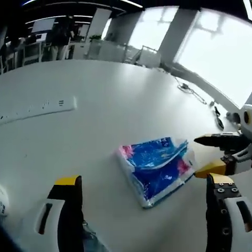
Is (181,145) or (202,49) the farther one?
(202,49)

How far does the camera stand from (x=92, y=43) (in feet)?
4.869

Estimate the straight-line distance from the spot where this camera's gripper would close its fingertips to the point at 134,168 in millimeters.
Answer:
10

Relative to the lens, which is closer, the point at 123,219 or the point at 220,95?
the point at 123,219

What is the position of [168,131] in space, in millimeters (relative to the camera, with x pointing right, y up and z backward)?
(110, -13, -274)

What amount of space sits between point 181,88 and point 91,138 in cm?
76.4

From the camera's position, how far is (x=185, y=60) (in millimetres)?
1780

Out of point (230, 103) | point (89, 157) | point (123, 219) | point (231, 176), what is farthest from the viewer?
point (230, 103)

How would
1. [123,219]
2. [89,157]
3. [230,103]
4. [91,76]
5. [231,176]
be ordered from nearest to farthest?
1. [123,219]
2. [89,157]
3. [231,176]
4. [91,76]
5. [230,103]

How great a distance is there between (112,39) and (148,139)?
5.716 m

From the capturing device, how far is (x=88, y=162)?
161 millimetres

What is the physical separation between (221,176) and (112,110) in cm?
25.6

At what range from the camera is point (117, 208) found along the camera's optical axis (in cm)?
11.8

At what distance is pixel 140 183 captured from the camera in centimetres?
13.3

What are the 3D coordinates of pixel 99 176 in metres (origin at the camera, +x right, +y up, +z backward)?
(-0.040, -0.072, -0.148)

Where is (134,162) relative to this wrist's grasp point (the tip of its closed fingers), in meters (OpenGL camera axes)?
(-0.001, -0.004, -0.054)

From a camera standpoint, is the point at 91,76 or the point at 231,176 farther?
the point at 91,76

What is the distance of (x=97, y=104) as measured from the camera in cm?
27.9

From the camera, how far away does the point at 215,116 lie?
21.48 inches

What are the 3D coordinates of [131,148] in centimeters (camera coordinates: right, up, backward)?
(1.0, -4.0, -19.6)

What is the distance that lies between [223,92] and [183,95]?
4.989 ft

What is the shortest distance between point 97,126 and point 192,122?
326mm

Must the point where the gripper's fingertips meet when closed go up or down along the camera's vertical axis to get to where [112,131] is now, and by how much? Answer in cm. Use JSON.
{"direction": "up", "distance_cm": 4.3}

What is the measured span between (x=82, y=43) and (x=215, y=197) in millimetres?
2966

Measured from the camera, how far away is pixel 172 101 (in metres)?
0.445

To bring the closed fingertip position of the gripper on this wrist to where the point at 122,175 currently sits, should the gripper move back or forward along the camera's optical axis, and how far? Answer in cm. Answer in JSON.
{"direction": "forward", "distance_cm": 3.7}

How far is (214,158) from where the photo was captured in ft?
0.776
